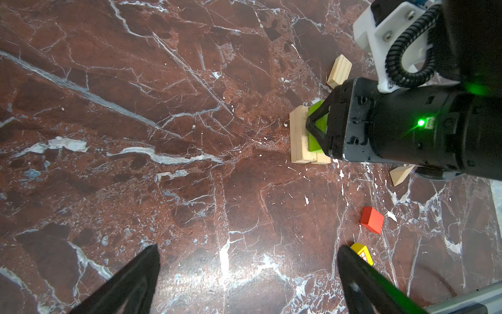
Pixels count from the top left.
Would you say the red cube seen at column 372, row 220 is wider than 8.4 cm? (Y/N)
N
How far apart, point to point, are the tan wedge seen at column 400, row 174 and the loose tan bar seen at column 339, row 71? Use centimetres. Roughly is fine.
It comes to 21 cm.
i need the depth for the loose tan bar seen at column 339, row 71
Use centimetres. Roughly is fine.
Its depth is about 32 cm.
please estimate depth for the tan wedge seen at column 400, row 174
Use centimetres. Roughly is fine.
Its depth is about 33 cm.
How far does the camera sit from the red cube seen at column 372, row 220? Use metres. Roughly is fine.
Maybe 0.29 m.
